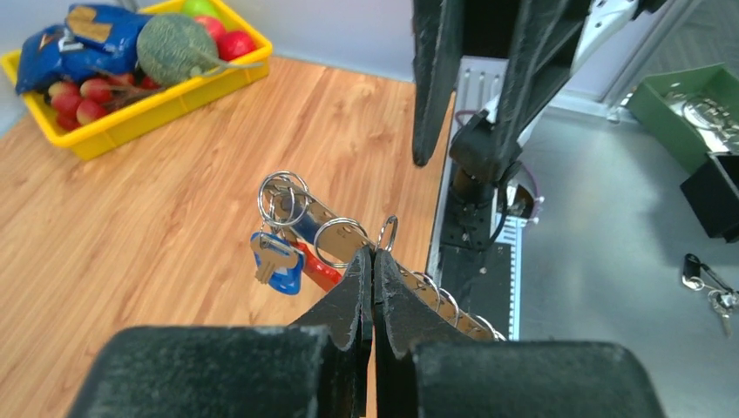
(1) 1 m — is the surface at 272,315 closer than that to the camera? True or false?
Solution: true
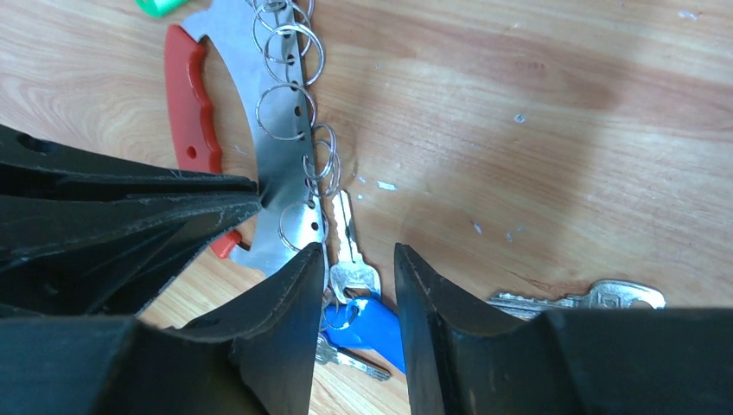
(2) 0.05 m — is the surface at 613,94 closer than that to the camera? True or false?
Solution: false
